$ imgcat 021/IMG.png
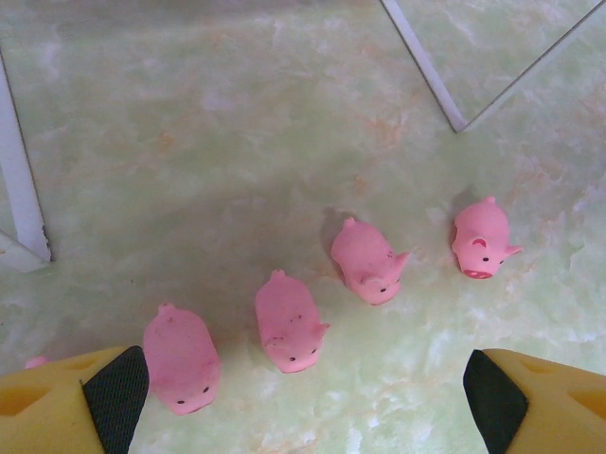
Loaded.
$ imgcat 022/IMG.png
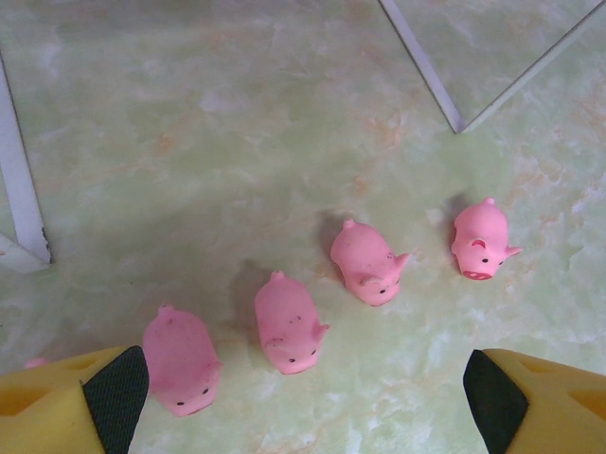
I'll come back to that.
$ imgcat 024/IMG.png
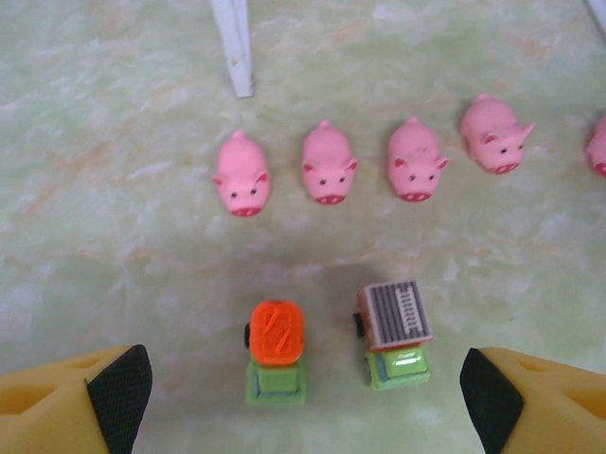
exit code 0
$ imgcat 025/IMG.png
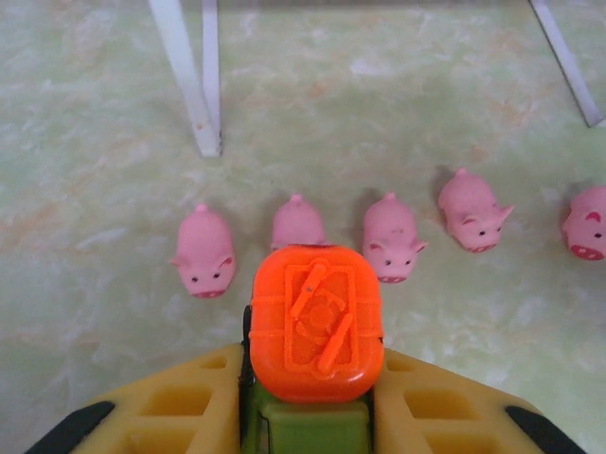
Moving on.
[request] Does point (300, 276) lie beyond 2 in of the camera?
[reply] yes
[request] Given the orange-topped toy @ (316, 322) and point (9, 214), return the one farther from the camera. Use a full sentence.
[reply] Of the pair the orange-topped toy @ (316, 322) and point (9, 214), the one farther out is point (9, 214).
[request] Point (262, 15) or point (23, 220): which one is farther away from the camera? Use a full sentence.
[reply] Of point (262, 15) and point (23, 220), the more remote from the camera is point (262, 15).
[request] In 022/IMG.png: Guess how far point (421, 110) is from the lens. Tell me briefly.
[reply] Along the camera's viewing axis, point (421, 110) is 10.9 in out.
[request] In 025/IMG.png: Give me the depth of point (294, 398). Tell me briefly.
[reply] Point (294, 398) sits 2.7 in from the camera.
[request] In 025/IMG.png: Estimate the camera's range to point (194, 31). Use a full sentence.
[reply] Seen from the camera, point (194, 31) lies at a depth of 11.3 in.
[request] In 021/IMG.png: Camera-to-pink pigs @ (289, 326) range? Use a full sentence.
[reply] Judging by eye, the pink pigs @ (289, 326) are 6.9 in from the camera.
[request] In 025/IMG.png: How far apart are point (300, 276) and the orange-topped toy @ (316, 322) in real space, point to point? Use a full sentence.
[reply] The distance separating point (300, 276) and the orange-topped toy @ (316, 322) is roughly 0.4 in.
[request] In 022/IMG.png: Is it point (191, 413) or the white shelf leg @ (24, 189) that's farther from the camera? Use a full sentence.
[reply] Comparing the white shelf leg @ (24, 189) and point (191, 413), the more distant object is the white shelf leg @ (24, 189).
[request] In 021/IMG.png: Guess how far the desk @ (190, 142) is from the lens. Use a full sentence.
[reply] The desk @ (190, 142) has a depth from the camera of 8.8 in.
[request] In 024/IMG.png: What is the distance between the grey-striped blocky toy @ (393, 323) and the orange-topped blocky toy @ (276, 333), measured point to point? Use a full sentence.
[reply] The straight-line distance between the grey-striped blocky toy @ (393, 323) and the orange-topped blocky toy @ (276, 333) is 2.1 in.
